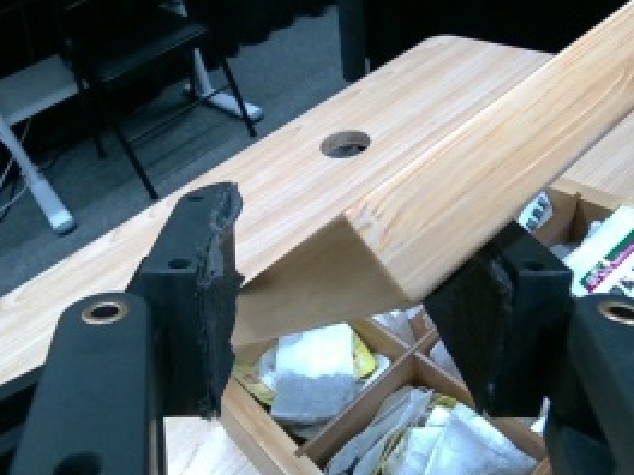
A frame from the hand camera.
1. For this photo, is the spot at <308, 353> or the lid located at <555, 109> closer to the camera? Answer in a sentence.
In the depth comparison of the spot at <308, 353> and the lid located at <555, 109>, the closer one is the lid located at <555, 109>.
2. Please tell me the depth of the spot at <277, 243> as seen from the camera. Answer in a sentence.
The camera's distance to the spot at <277, 243> comes out to 0.425 m.
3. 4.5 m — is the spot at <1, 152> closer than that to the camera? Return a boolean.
true
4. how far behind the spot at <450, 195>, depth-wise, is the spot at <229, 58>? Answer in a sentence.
Measured from the camera, the spot at <229, 58> sits behind the spot at <450, 195> by 2.486 m.
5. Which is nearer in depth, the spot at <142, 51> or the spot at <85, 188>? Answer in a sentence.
Between the spot at <85, 188> and the spot at <142, 51>, the nearer to the camera turns out to be the spot at <142, 51>.
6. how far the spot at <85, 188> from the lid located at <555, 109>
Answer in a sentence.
Measured point to point, the spot at <85, 188> and the lid located at <555, 109> are 2.008 m apart.
